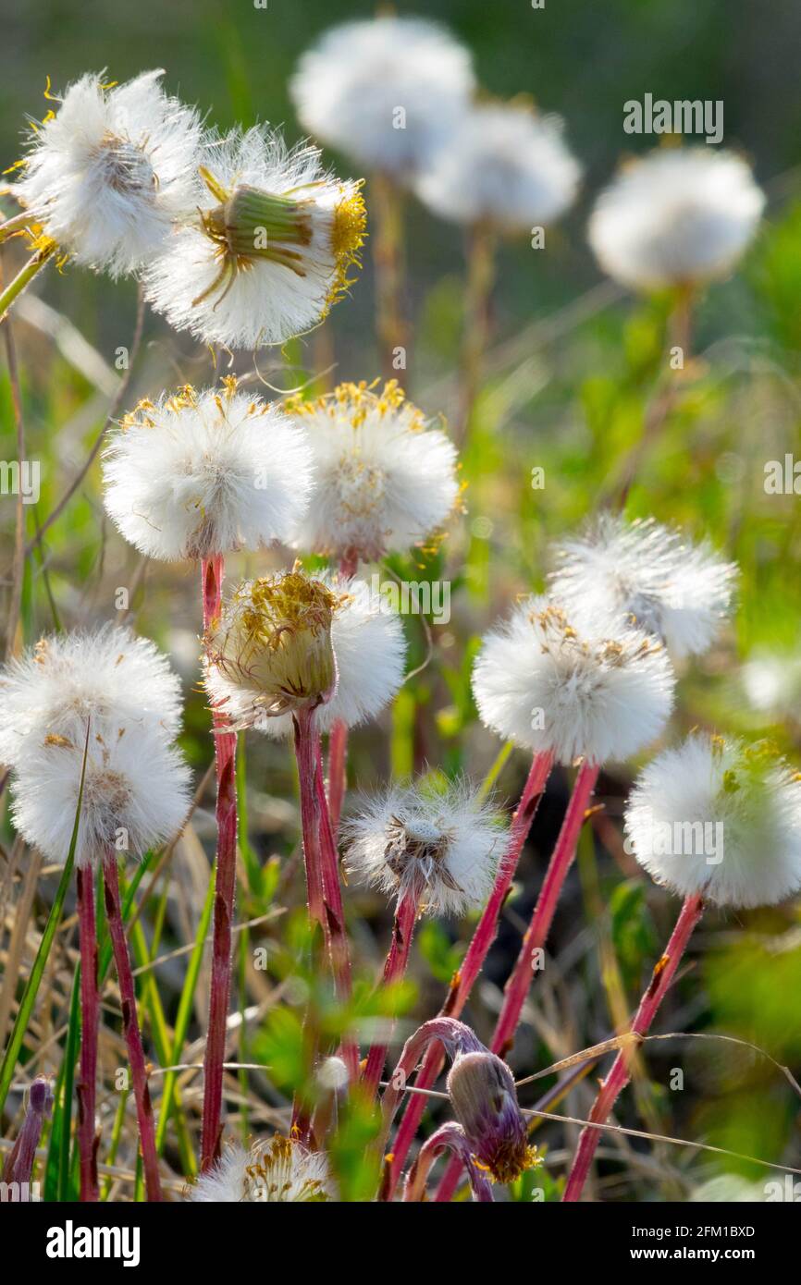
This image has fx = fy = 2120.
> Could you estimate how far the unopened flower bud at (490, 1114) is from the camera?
33.2cm
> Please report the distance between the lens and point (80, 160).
36.0cm
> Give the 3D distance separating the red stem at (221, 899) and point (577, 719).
6.9cm
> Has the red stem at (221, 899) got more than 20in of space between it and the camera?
No
